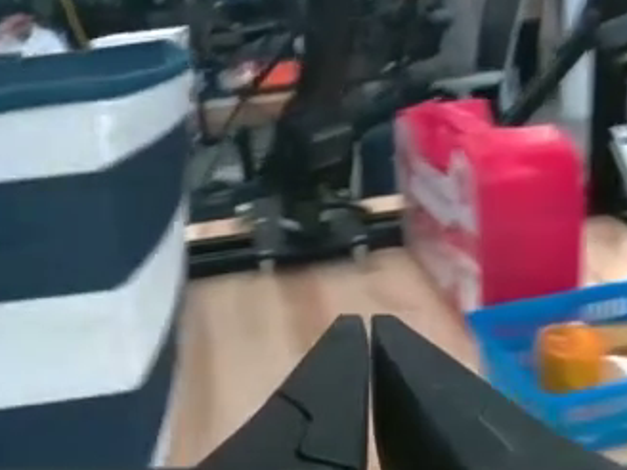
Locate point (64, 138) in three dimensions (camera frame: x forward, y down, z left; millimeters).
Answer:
(283, -44, 114)

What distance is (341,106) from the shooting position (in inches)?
25.57

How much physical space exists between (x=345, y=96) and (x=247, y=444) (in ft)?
2.03

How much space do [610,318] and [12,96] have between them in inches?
16.78

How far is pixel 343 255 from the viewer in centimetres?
71.8

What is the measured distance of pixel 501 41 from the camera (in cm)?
214.6

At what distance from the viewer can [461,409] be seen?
0.07 meters

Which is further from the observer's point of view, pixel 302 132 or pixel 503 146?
pixel 302 132

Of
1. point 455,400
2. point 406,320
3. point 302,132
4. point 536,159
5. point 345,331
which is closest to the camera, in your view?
point 455,400

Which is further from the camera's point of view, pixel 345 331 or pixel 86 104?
pixel 86 104

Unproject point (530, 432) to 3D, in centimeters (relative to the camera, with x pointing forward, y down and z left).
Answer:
(6.5, 2.1, -2.3)

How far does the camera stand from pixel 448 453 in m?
0.06

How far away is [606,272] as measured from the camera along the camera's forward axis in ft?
2.01

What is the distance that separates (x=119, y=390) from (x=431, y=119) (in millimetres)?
373

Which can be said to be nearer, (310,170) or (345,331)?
(345,331)

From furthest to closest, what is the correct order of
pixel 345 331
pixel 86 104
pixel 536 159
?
pixel 536 159, pixel 86 104, pixel 345 331

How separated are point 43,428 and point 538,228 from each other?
1.177ft

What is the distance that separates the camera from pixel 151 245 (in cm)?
36.5

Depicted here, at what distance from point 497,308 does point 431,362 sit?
38.3 centimetres

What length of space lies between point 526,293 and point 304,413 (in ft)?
1.46

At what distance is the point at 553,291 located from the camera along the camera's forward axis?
48.2 cm

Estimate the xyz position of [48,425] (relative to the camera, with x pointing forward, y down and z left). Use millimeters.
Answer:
(350, 108, 150)

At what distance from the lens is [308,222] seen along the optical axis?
713 millimetres
